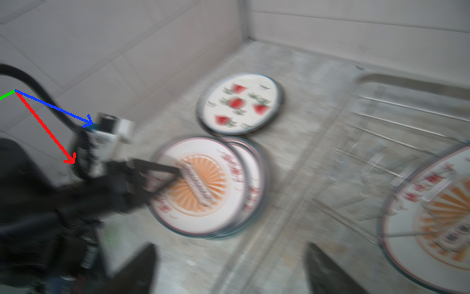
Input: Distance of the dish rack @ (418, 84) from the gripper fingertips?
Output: 12.9 inches
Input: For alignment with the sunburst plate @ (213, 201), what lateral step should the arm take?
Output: left by 0.8 inches
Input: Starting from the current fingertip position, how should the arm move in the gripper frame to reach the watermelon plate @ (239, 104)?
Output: right by 1.5 inches, up by 0.4 inches, forward by 15.2 inches
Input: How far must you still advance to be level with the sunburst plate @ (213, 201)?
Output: 6.5 inches
